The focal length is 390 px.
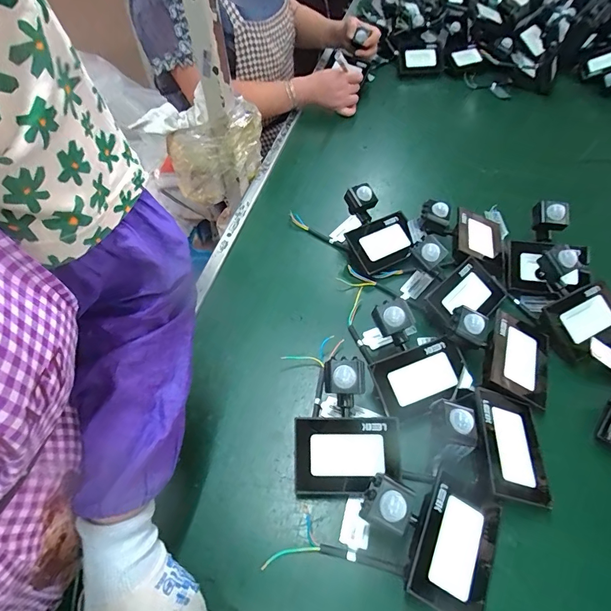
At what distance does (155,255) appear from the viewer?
274 millimetres

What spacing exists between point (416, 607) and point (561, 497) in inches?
7.39

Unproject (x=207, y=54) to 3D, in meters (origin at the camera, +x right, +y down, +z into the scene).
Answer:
(-0.129, -0.330, 0.506)

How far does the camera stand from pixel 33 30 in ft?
0.543

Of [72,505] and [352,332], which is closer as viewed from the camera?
[72,505]

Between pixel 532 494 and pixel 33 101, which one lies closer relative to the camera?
pixel 33 101

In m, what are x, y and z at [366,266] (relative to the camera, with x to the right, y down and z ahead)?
(0.090, -0.058, 0.569)

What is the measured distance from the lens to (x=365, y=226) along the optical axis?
1.886 ft

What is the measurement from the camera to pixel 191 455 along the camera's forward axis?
1.427ft

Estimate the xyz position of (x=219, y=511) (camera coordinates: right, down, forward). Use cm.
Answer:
(-8.8, 21.2, 39.6)

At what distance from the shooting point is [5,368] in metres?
0.162

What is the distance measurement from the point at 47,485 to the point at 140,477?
5.9 cm

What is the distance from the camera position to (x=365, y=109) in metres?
0.821

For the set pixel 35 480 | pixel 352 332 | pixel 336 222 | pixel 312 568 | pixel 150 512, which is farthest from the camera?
pixel 336 222

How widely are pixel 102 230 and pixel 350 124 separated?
74.4cm

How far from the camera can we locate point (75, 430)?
0.966 ft

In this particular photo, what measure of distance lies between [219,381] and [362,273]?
0.832 feet

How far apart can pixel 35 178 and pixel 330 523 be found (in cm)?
38.0

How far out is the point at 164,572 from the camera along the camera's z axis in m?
0.297

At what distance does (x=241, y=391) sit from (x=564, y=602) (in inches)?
14.65

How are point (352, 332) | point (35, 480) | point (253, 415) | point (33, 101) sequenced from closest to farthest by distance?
point (33, 101) < point (35, 480) < point (253, 415) < point (352, 332)

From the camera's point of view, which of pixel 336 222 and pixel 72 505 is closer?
pixel 72 505

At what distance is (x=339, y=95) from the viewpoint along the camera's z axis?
0.839m
